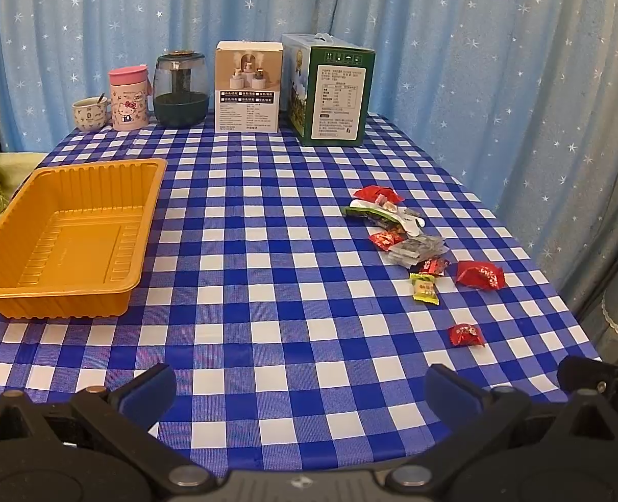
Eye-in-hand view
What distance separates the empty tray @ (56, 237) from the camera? Close to 43.7 cm.
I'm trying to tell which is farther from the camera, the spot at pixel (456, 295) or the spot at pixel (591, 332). That would be the spot at pixel (591, 332).
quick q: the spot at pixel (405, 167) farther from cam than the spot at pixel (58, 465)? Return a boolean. True
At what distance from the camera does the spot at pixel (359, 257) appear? I'd say 47.3 cm.
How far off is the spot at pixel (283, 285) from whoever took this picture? Estimated at 41.9 cm.
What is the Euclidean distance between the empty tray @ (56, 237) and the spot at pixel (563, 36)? Around 126.6 cm.
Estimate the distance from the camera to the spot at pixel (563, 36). The camera is 77.3 cm from the spot at pixel (563, 36).
